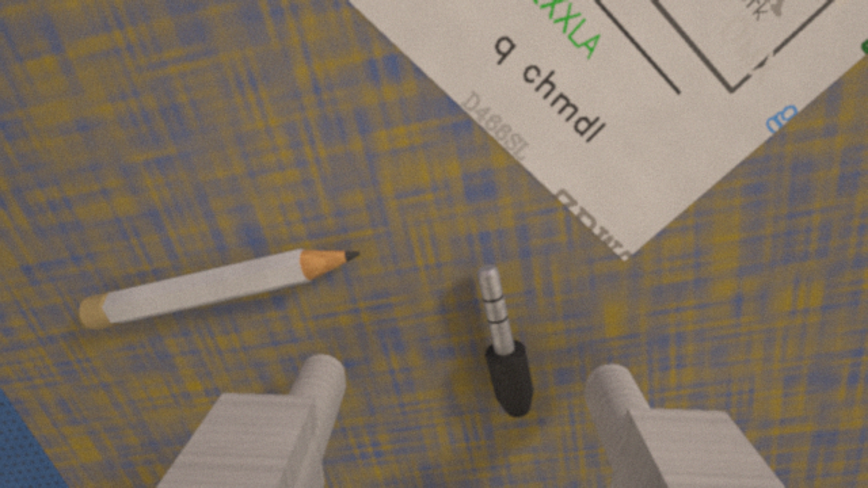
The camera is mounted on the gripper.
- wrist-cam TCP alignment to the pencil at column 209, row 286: left 77 mm, up 31 mm
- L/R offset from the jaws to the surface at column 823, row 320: right 115 mm
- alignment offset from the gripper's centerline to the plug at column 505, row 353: right 13 mm, up 9 mm
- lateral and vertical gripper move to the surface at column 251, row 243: left 67 mm, up 41 mm
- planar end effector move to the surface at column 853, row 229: right 113 mm, up 48 mm
